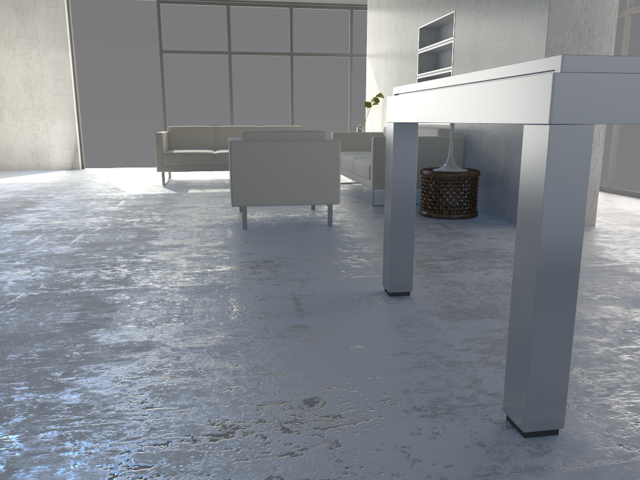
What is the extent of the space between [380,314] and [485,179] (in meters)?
2.67

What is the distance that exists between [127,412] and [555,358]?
105 centimetres

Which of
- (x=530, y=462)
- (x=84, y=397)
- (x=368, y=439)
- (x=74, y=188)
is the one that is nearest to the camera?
(x=530, y=462)

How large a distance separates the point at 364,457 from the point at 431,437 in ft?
0.59

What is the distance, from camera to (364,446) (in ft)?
4.14

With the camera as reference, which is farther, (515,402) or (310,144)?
(310,144)

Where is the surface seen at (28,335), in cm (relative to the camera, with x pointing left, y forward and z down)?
(101, 191, 33)

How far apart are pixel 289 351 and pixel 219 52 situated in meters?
7.63

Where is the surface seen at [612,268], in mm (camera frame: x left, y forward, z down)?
(-1461, 2772, 142)

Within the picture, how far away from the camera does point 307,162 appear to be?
3.75 m

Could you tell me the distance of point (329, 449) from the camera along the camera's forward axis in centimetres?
125

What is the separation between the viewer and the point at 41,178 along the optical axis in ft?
23.4

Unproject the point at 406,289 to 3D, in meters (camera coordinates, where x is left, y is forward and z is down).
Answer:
(-0.36, 2.33, 0.21)

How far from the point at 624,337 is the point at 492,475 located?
1008 millimetres

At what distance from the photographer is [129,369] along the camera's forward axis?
5.41 ft

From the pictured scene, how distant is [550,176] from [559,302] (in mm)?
283

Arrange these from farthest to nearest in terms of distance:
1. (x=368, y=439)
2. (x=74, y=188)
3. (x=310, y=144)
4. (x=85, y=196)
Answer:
(x=74, y=188), (x=85, y=196), (x=310, y=144), (x=368, y=439)

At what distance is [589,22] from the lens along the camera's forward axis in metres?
3.56

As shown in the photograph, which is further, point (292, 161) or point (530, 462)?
point (292, 161)

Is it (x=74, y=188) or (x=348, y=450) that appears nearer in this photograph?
(x=348, y=450)

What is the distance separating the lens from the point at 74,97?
8.23 meters

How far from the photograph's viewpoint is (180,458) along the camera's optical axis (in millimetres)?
1217

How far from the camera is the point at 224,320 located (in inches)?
81.0
